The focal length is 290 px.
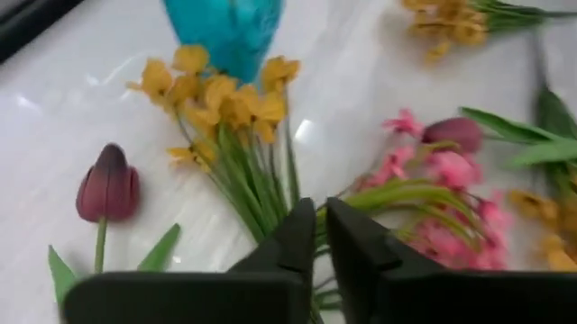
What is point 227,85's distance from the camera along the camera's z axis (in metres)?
0.200

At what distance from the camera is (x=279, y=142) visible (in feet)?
0.828

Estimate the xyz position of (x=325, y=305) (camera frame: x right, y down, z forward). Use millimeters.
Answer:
(24, 99, 205)

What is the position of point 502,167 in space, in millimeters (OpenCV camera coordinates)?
(194, 3, 266)

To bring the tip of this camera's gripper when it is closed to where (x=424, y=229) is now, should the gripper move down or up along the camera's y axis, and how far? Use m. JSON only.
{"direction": "down", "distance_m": 0.027}

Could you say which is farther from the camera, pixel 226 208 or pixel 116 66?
pixel 116 66

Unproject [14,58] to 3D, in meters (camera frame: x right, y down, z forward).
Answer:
(-0.241, -0.093, 0.253)

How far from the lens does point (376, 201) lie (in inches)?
8.39

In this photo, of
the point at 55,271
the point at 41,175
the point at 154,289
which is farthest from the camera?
the point at 41,175

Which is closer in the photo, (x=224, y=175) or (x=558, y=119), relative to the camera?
(x=224, y=175)

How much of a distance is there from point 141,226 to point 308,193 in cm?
12.8

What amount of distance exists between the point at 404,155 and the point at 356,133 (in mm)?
51

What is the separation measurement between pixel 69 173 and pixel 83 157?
1.5 centimetres

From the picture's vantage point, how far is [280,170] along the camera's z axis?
0.789 feet

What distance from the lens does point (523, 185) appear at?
0.258 metres

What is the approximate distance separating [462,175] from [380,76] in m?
0.140

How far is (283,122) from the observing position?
26.3 centimetres

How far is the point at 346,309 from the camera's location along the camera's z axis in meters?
0.082

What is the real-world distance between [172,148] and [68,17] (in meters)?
0.178

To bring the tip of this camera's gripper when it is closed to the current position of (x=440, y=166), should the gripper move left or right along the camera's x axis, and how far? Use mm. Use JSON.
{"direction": "right", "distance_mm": 98}

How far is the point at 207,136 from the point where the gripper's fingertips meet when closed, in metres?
0.129

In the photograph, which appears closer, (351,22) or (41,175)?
(41,175)

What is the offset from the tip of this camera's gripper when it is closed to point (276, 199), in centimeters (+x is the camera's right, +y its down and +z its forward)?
(-2.1, 0.6, 10.1)

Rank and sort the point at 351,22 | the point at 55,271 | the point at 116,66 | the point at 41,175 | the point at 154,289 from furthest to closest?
1. the point at 351,22
2. the point at 116,66
3. the point at 41,175
4. the point at 55,271
5. the point at 154,289

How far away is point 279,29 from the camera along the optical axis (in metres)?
0.310

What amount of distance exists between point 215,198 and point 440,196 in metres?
0.165

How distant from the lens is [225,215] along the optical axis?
0.223 metres
